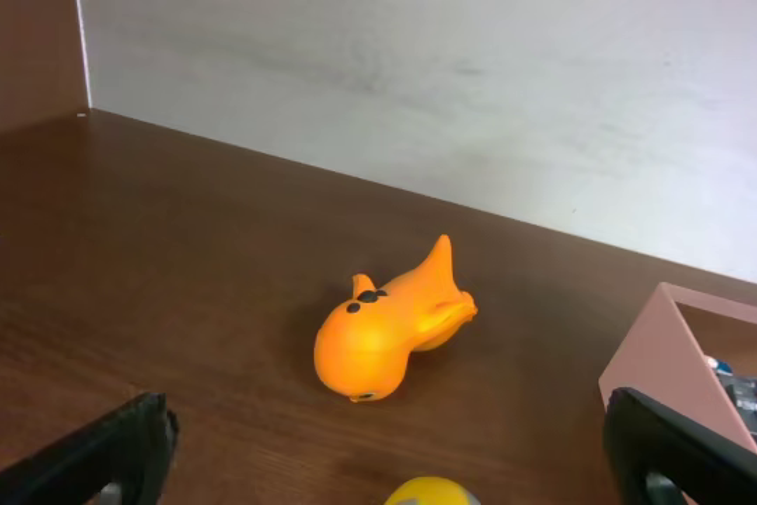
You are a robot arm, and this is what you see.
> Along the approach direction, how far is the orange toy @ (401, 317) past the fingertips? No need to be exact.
about 18 cm
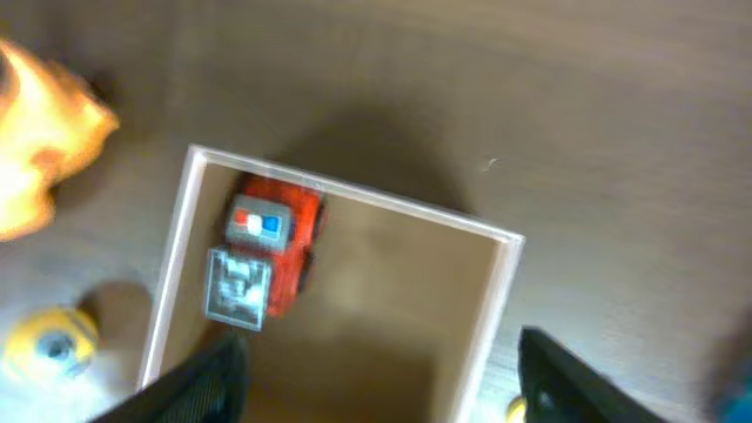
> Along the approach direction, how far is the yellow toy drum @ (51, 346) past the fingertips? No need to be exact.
about 15 cm
